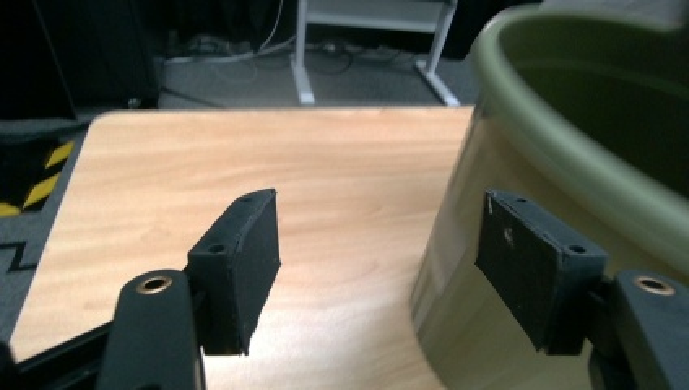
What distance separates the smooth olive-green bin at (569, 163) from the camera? 113 millimetres
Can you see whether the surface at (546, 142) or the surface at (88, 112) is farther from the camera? The surface at (88, 112)
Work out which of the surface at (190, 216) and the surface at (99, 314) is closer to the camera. The surface at (99, 314)
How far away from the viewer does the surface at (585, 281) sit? 64 millimetres
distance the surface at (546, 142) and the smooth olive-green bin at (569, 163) 10 millimetres
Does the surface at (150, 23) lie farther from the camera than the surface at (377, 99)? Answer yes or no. No
